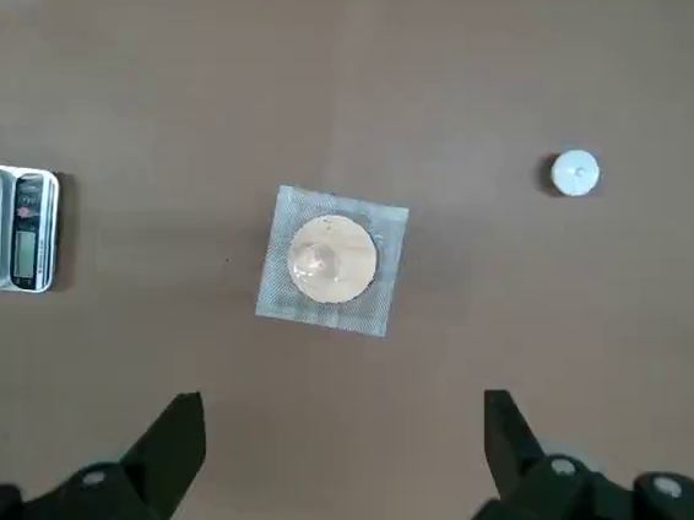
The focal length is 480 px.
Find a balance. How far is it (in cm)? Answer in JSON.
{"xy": [20, 198], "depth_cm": 56.1}
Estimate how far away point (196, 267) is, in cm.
58.4
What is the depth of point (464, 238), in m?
0.574
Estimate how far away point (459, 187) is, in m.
0.572
